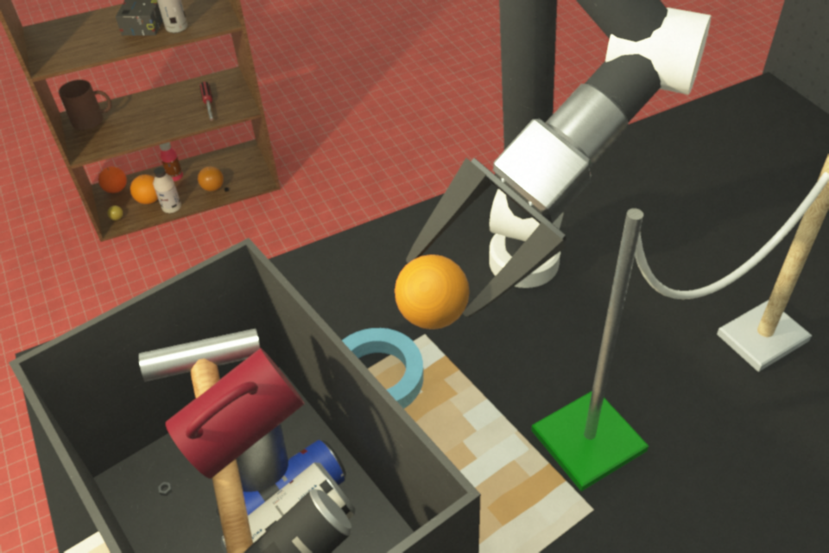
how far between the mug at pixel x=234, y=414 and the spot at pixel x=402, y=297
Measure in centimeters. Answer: ~18.3 cm
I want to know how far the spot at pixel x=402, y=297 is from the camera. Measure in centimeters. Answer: ~76.4 cm
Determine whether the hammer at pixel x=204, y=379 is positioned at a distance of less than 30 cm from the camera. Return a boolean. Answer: False
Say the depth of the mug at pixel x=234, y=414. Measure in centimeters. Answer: ~75.3 cm
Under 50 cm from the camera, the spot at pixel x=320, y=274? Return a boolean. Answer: False
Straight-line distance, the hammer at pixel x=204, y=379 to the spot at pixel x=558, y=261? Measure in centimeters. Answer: ~52.0 cm
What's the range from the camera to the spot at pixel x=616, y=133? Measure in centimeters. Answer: ~76.7 cm
